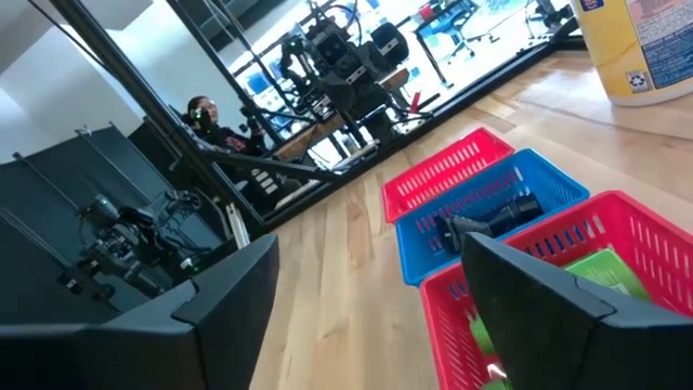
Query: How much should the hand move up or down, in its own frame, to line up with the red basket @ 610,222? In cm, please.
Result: The gripper should go 4.8 centimetres down.
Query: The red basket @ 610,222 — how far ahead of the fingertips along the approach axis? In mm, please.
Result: 124 millimetres more.
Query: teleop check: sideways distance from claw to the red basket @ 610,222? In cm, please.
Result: Around 17.3 centimetres to the right.
